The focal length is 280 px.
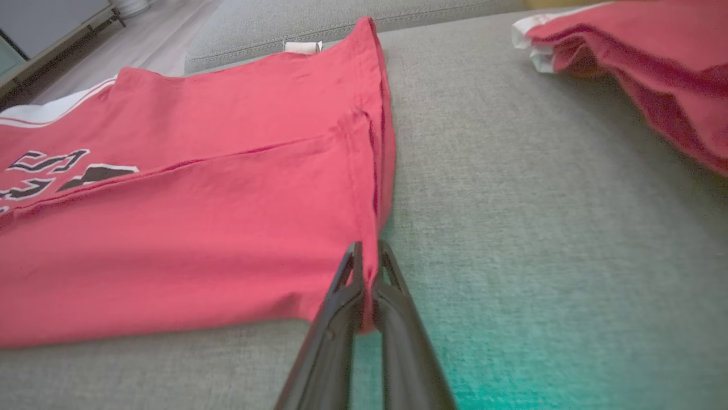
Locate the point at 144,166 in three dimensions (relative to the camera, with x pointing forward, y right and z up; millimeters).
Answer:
(165, -132, 37)

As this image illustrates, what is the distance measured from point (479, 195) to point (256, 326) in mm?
105

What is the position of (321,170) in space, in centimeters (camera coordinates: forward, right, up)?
(13.7, -2.1, 2.8)

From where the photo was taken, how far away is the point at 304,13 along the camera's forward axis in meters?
0.402

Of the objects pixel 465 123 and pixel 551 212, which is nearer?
pixel 551 212

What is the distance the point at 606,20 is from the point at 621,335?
0.124 metres

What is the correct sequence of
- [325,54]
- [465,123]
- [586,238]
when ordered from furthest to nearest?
[325,54]
[465,123]
[586,238]

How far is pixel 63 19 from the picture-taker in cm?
169.6

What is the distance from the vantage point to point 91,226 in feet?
0.458

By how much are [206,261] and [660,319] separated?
166 mm

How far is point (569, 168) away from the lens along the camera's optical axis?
0.123 metres

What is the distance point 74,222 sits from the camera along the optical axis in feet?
0.470

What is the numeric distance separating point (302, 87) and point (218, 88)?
75 mm

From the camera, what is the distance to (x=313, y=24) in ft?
1.299

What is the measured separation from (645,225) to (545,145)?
52 millimetres

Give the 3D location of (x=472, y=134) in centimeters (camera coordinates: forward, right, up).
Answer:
(14.3, 5.5, 4.8)

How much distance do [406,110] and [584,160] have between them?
93mm

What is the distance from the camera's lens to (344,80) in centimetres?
18.7

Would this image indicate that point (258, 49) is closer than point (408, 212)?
No

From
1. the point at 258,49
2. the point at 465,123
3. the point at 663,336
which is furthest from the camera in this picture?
the point at 258,49

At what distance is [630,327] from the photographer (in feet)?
0.284

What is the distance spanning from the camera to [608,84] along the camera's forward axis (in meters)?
0.152

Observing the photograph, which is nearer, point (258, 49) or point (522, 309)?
point (522, 309)
